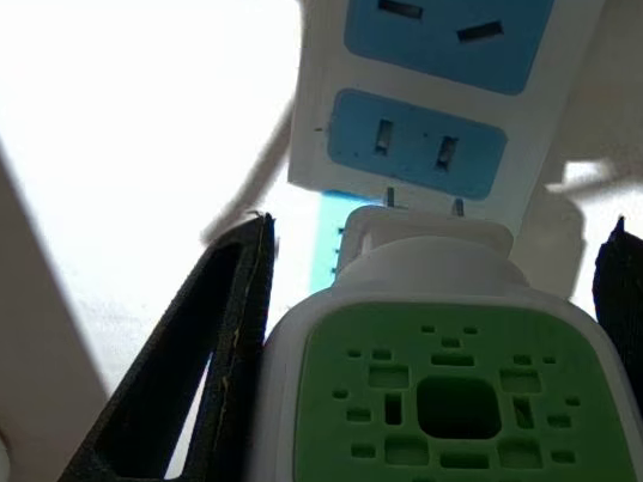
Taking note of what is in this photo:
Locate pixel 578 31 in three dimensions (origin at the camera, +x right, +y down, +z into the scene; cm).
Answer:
(4.5, -3.6, 13.3)

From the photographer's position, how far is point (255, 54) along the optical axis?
18.6 centimetres

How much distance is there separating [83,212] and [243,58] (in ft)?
0.26

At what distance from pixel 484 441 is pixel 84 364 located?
0.761 feet

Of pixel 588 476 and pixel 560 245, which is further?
pixel 560 245

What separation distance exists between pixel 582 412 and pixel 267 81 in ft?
0.42

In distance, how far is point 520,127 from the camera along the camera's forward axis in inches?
5.77

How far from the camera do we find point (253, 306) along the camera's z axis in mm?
109

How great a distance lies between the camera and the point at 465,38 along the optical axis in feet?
0.46

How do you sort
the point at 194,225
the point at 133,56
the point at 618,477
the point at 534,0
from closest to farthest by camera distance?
the point at 618,477 → the point at 534,0 → the point at 133,56 → the point at 194,225

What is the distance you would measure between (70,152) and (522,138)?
13.0cm

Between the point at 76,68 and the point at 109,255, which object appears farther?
the point at 109,255

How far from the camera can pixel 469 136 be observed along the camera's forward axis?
151mm

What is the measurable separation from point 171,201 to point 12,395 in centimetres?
14.2

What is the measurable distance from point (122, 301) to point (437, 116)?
0.14m

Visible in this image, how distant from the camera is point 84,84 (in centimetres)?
20.4

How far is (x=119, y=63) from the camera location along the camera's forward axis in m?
0.20

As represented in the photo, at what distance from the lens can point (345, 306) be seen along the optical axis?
9.7 centimetres

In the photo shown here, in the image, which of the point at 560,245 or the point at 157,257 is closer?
the point at 560,245

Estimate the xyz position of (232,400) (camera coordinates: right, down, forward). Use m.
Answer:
(-0.010, 0.019, 0.092)

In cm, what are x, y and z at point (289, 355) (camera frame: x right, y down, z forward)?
(-0.4, 1.4, 9.2)

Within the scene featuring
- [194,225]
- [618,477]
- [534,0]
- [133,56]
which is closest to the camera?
[618,477]

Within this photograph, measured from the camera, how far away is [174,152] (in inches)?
8.31
